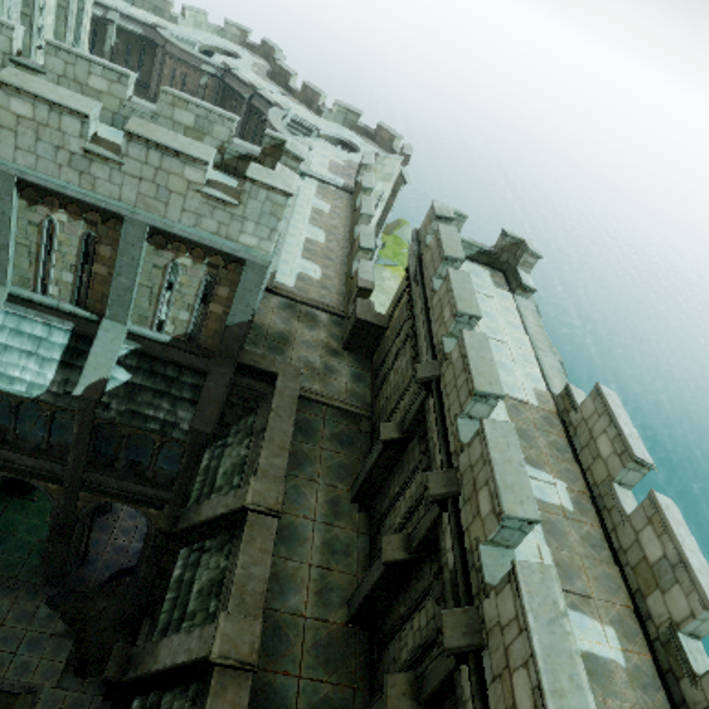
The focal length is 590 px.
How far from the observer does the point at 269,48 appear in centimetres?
5049

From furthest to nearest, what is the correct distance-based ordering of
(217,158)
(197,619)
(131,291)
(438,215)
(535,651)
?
(438,215) > (217,158) > (131,291) > (197,619) > (535,651)

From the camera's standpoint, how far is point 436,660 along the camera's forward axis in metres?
9.45

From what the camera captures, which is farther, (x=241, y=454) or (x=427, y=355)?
(x=241, y=454)

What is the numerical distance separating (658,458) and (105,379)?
6820cm

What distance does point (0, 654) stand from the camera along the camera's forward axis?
19690mm

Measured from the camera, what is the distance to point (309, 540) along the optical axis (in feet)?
48.0

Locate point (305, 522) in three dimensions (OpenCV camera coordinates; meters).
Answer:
(-1.20, 4.25, 15.04)

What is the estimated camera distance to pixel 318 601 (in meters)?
13.5

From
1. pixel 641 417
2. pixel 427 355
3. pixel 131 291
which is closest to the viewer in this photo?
pixel 427 355

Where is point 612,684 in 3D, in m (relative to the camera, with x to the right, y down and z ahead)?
(3.96, 5.03, 8.86)

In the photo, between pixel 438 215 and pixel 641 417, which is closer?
pixel 438 215

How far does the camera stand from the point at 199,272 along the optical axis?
16.3 metres

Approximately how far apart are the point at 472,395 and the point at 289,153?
9440 mm

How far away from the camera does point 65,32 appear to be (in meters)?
29.8

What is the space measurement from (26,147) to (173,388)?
24.0ft

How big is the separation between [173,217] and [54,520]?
12045mm

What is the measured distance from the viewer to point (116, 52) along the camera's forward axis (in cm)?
4668

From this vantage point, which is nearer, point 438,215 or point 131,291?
point 131,291

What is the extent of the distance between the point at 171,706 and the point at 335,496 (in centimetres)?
614

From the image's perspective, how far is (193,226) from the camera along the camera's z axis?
50.2 feet

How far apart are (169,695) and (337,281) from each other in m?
17.5

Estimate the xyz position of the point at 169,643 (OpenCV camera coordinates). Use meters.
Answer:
(-3.60, 5.67, 11.77)
